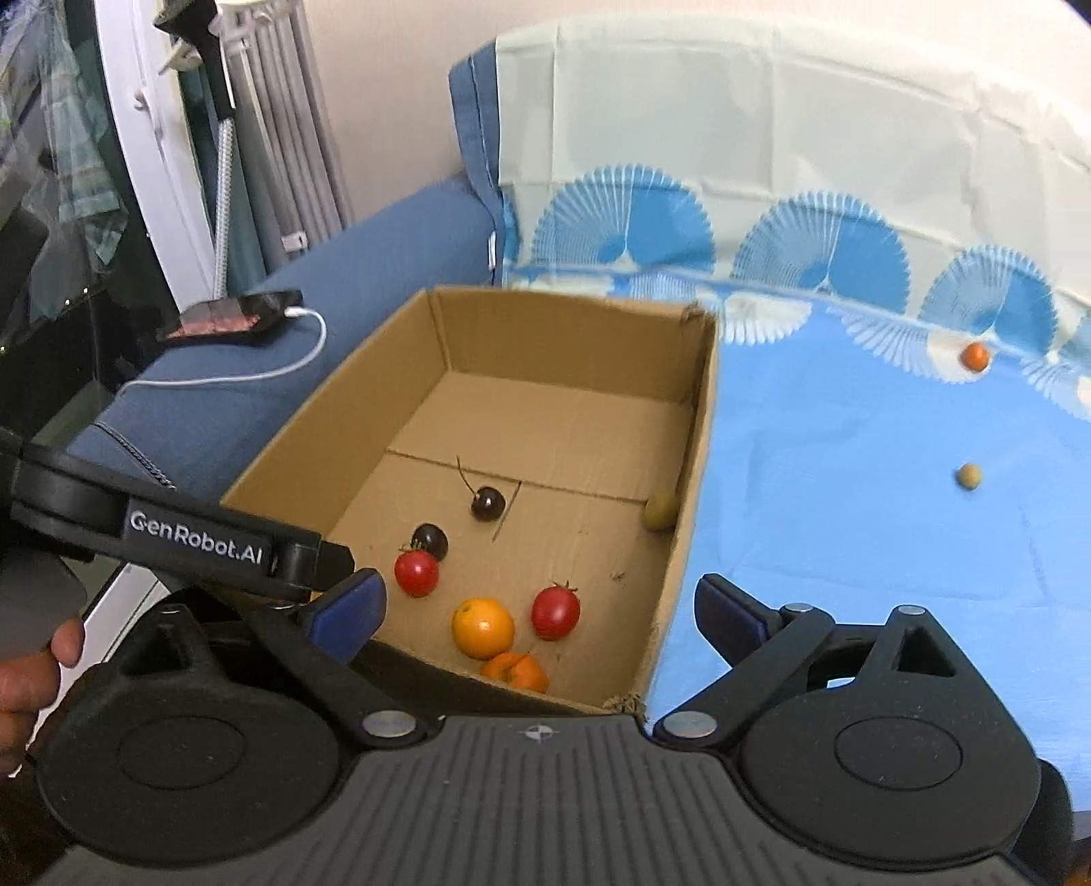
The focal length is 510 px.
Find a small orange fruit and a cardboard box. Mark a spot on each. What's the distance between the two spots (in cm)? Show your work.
Small orange fruit: pixel (483, 629), depth: about 29.2 cm
Cardboard box: pixel (573, 404), depth: about 48.4 cm
Gap across the image: about 16.6 cm
Depth gap = 48.4 - 29.2 = 19.2 cm
Distance = sqrt(gap across the image^2 + depth gap^2) = sqrt(16.6^2 + 19.2^2) = 25.4 cm
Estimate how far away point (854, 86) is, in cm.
44.6
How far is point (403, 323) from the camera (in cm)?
45.4
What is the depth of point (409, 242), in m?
0.575
